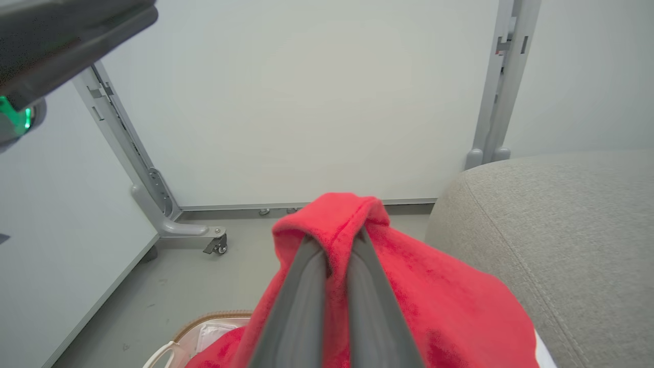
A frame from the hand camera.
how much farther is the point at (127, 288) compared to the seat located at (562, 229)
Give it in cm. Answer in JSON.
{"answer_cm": 43.6}
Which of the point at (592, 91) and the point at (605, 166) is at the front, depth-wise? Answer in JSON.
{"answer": "point at (605, 166)"}
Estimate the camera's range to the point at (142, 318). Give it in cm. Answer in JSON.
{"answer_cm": 61.1}
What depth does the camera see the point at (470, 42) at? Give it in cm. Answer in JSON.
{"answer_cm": 52.9}
